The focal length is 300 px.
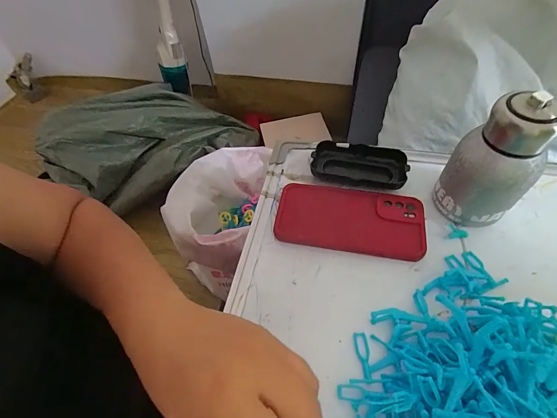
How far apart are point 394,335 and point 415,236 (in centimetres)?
10.7

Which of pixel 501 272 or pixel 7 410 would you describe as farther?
pixel 7 410

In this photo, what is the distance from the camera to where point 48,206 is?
0.960ft

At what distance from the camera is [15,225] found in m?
0.248

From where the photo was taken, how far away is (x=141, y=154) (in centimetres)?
100.1

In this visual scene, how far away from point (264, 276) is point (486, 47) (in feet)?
1.762

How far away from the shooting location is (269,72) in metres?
1.030

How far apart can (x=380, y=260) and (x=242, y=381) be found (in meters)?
0.192

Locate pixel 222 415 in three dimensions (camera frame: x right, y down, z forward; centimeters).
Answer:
(-3.3, 12.1, 17.8)

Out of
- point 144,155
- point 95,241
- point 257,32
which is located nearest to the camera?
point 95,241

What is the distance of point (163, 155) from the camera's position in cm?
92.7

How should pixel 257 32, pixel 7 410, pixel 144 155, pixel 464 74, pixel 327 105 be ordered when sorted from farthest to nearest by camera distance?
pixel 327 105
pixel 144 155
pixel 257 32
pixel 464 74
pixel 7 410

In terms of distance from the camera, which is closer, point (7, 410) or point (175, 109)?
point (7, 410)

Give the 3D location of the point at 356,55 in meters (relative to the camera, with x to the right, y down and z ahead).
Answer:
(0.257, -0.506, 1.008)

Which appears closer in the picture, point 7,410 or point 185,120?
point 7,410

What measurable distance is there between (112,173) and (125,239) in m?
0.743

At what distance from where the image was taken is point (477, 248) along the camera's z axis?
31.8 cm

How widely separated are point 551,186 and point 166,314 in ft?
1.434

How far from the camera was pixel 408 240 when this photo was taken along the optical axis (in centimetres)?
32.0

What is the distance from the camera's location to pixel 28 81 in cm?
149.0

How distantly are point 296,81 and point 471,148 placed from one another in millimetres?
865

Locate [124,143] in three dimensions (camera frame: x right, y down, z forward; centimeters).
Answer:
(-50.9, -21.8, 100.7)

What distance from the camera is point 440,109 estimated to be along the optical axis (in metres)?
0.538
